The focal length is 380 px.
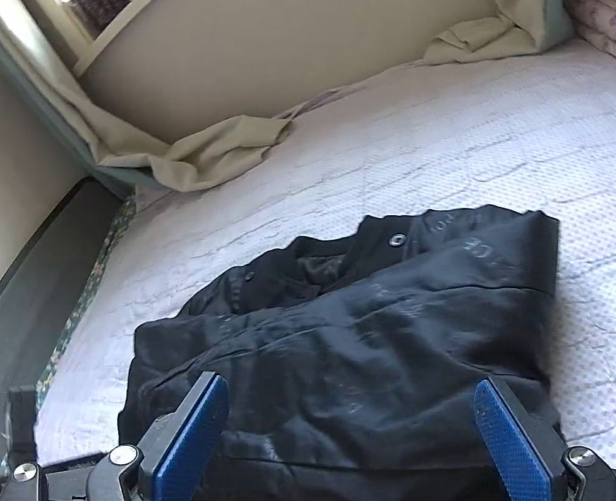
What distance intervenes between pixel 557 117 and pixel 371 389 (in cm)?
42.6

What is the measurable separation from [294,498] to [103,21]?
3.981ft

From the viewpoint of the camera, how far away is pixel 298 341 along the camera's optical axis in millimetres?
280

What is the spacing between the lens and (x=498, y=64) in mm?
590

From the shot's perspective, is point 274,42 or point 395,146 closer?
point 395,146

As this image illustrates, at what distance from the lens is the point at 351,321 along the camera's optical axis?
10.60 inches

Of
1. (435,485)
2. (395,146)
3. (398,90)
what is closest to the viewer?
(435,485)

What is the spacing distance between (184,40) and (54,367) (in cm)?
91.1

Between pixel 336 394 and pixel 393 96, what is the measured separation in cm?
64.7

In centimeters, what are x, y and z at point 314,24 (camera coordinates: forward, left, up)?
(79.6, -0.3, 54.4)

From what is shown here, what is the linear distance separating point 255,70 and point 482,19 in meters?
0.567

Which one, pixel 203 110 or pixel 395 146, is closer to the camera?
pixel 395 146

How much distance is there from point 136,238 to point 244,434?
85.9 centimetres

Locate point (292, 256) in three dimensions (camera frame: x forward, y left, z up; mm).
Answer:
(464, 20, -7)

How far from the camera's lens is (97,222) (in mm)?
1153

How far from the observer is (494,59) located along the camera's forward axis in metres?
0.614

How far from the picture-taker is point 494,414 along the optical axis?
9.4cm

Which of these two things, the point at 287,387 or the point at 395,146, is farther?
the point at 395,146

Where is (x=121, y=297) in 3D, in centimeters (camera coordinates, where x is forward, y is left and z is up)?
(79.6, 43.5, -9.9)

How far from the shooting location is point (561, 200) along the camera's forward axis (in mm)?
312

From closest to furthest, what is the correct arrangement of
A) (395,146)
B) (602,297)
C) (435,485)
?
(435,485) → (602,297) → (395,146)

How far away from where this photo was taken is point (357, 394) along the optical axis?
0.223 metres

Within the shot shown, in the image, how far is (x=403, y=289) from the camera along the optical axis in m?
0.270
